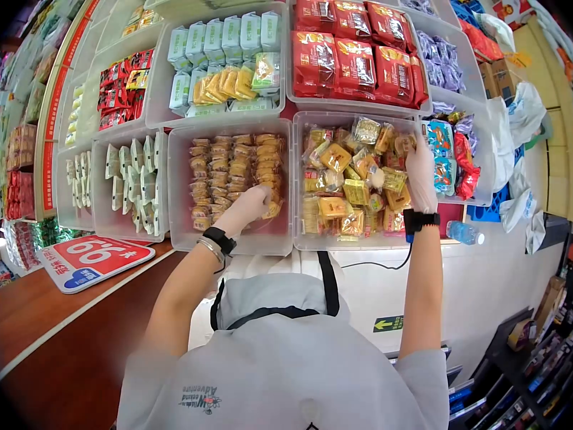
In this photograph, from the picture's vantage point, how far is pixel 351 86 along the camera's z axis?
328 mm

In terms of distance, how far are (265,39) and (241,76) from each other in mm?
105

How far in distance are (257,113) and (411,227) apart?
15.22 inches

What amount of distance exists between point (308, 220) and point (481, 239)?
512mm

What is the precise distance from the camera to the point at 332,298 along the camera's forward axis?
39.9cm

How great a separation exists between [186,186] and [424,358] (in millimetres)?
625

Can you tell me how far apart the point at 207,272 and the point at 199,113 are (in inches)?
13.66

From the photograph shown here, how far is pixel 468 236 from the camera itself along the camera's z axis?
49.5cm

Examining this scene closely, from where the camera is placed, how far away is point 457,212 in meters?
0.572

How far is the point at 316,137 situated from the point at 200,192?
330 mm

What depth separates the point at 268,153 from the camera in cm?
53.6

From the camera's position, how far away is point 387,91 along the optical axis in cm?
32.1

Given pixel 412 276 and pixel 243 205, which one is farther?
pixel 243 205

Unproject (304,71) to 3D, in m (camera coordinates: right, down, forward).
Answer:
(0.030, -0.236, 0.307)

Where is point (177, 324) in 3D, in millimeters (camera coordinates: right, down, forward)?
(-156, 156, 259)

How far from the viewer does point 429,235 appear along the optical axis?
1.081 ft

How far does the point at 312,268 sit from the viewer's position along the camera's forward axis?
0.474 m

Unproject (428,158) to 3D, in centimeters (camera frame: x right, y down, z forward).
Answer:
(27.8, -11.2, 35.7)

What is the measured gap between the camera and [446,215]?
58.1cm
